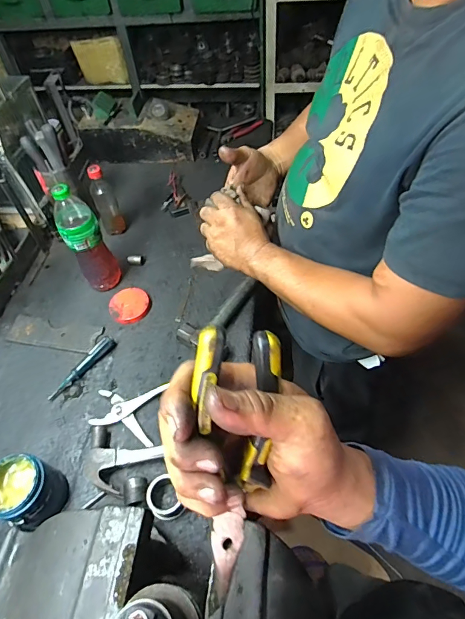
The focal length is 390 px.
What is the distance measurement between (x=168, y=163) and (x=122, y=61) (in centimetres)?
112.5

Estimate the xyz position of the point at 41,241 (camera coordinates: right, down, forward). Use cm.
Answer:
(-50.1, -17.9, 102.0)

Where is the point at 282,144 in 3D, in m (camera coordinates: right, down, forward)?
(0.099, -0.323, 0.760)

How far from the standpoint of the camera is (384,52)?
1.557 ft

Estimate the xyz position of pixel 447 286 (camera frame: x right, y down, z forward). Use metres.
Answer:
(0.233, -0.024, 0.419)

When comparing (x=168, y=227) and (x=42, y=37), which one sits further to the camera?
(x=42, y=37)

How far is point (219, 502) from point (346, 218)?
0.421m

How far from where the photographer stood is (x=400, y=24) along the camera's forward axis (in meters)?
0.458

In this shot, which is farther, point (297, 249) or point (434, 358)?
point (434, 358)

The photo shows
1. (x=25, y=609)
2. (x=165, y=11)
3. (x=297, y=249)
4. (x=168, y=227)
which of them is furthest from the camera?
(x=165, y=11)

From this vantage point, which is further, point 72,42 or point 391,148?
point 72,42

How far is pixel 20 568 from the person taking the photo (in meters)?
0.432

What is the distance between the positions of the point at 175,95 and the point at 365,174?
1957 mm

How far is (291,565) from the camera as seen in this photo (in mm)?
379

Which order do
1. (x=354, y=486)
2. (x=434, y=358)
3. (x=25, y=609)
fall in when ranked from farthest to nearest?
(x=434, y=358) > (x=25, y=609) > (x=354, y=486)

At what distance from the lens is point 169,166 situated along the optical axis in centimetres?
122.5

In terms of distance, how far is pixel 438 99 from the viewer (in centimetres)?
37.9

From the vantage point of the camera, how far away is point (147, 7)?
1.750 metres

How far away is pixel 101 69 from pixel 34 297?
1.674m

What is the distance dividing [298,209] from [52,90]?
101.3cm

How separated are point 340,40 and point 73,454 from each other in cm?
82.1

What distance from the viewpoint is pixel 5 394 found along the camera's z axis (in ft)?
2.602

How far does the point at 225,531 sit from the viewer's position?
255 millimetres
